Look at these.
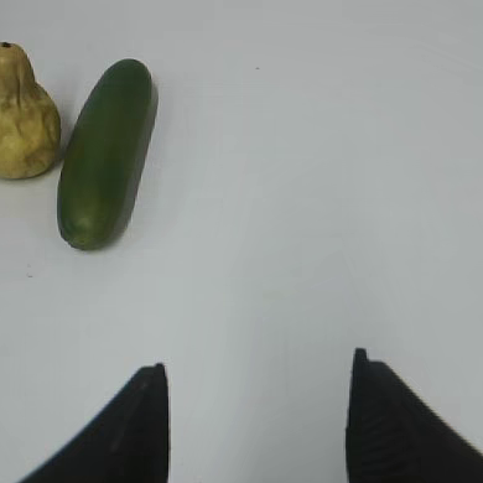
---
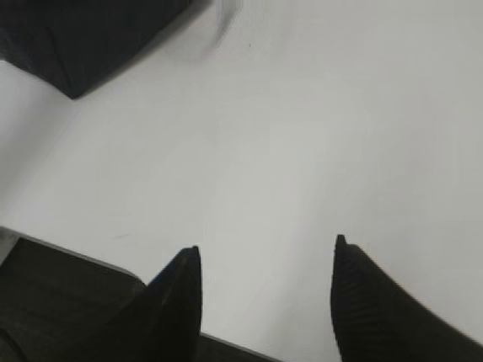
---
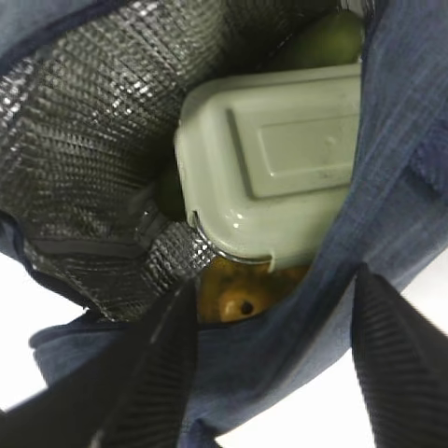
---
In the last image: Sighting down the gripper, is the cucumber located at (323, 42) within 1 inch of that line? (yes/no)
No.
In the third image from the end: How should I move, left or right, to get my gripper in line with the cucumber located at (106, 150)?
Horizontally, the cucumber located at (106, 150) is offset from the gripper to the left.
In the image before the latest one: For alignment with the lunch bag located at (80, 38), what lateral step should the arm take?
Seen from the wrist camera, the lunch bag located at (80, 38) is offset from the fingertips by 6.5 inches to the left.
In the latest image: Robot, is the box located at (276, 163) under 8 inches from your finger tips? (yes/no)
Yes.
